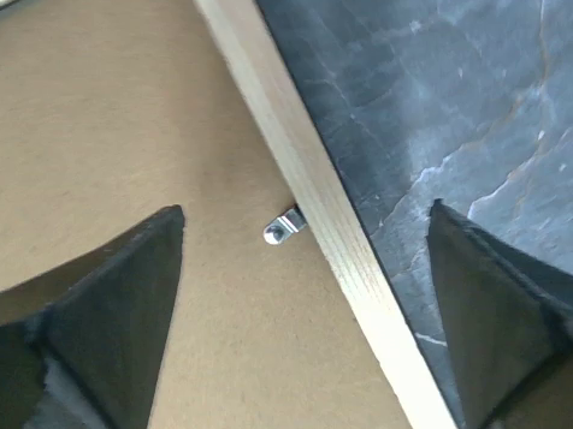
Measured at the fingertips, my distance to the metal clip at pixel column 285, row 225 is 3.6 centimetres.
